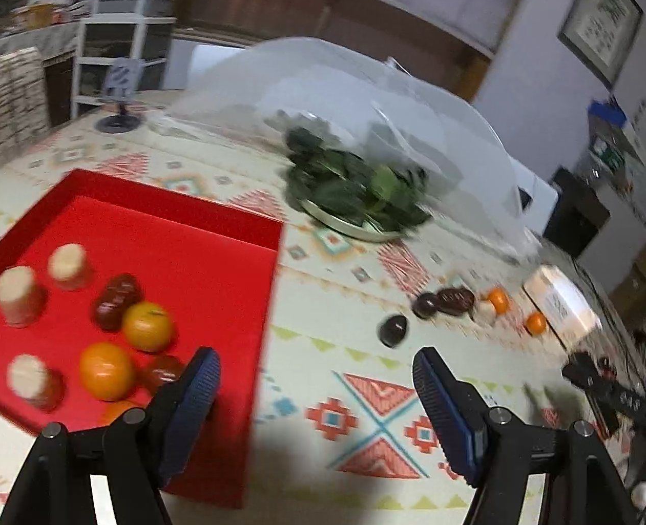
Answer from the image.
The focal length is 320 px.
[request] quick check: the surface at column 401, row 201 or the surface at column 184, row 391 closer to cam?
[reply] The surface at column 184, row 391
[request] Where along the depth axis is the surface at column 443, row 149, counting from the camera? Report lengths in cm.
[reply] 51.6 cm
[request] How far is it from the surface at column 498, row 125 over to the surface at column 401, row 201? Report lengths in cm.
[reply] 134.4 cm
[request] What is the distance between the camera and the surface at column 426, row 452? Report lengths in cm.
[reply] 20.0 cm
[request] camera to the surface at column 498, row 125 longer than camera to the surface at column 311, row 207? Reply YES or NO.
[reply] YES
[request] So how far away from us is the surface at column 140, row 420 in this picture? Report lengths in cm.
[reply] 6.6 cm
[request] Please estimate how far the surface at column 184, row 391 lies from the surface at column 426, row 452. Report lengths in cm.
[reply] 20.0 cm
